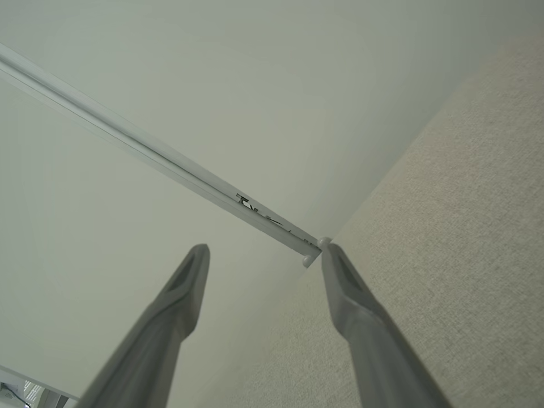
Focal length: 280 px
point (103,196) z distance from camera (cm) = 73.1
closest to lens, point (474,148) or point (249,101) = point (474,148)
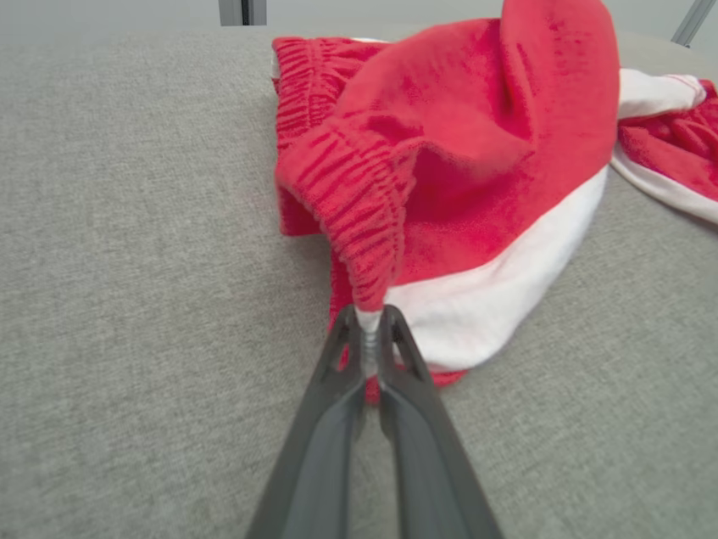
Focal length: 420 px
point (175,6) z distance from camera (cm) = 55.9
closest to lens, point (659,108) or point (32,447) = point (32,447)
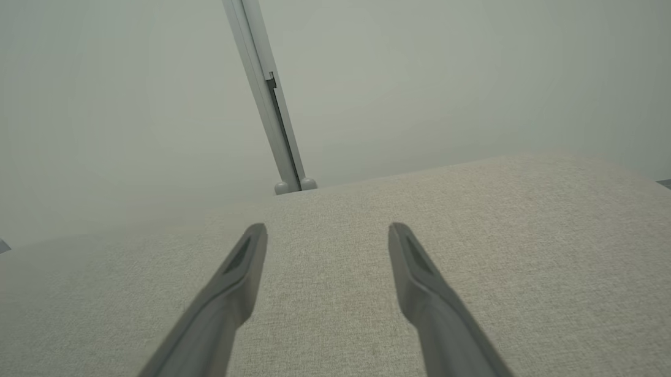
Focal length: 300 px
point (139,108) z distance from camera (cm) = 69.9
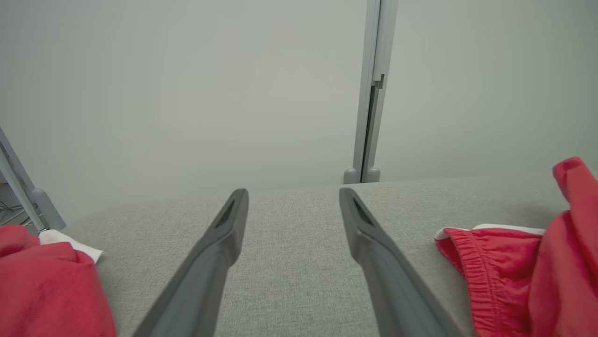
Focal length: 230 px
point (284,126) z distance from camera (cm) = 63.4
